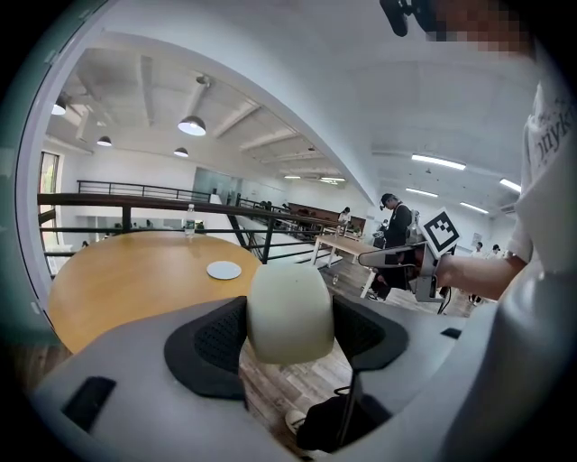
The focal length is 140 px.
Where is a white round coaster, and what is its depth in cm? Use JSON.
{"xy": [224, 270], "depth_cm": 57.6}
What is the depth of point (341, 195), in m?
6.580
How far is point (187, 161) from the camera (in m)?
5.118
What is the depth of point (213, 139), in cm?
544.3
